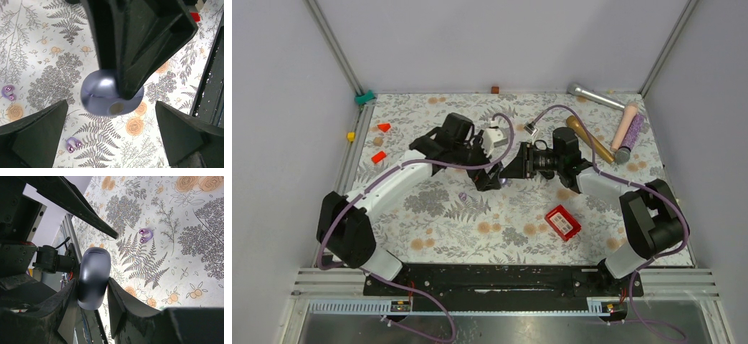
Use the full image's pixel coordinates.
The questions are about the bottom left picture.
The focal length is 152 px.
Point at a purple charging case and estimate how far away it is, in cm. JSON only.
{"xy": [94, 263], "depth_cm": 12.8}
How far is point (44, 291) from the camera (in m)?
0.171
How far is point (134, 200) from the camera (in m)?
0.357
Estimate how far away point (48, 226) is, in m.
0.786
